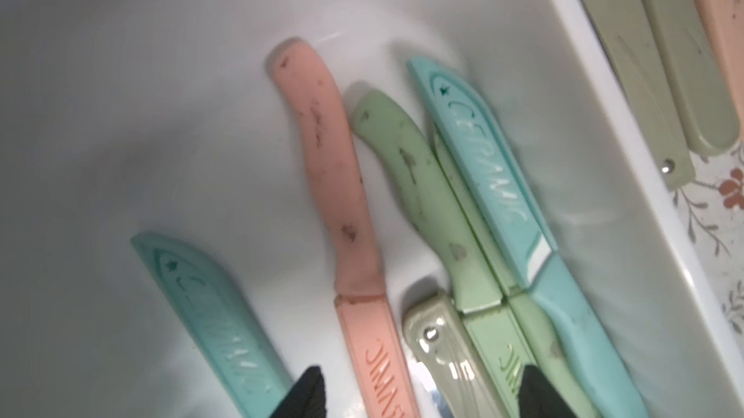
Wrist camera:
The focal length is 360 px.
Query: Aligning with the pink sheath. Lateral correction? Vertical correction? Answer in a sentence.
Result: Move 0.5 inches left and 1.6 inches down.
Query: lateral offset of the folded grey-green fruit knife from the end effector's fingertips. Tell me briefly.
Result: Best guess: 0.6 inches right.
Query: What's the gripper-frame vertical offset between the gripper's line and the folded grey-green fruit knife? Answer in a sentence.
Result: Go 1.8 inches down.
Query: In the approach direction, what's the distance between the fingertips and the pink sheath? Answer in a sentence.
Result: It's 1.0 inches.
Query: Would the hand remain short of the folded grey-green fruit knife following a 2 inches forward move along its axis?
Result: No.
